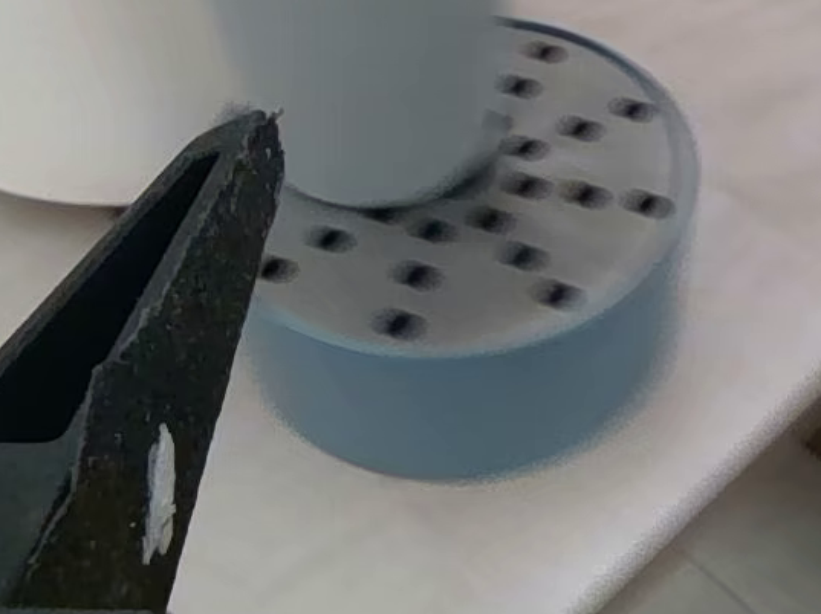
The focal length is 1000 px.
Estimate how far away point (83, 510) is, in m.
0.078
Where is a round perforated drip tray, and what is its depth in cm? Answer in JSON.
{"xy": [464, 313], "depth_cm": 22.1}
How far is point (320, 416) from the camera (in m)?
0.237
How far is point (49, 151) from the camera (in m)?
0.278
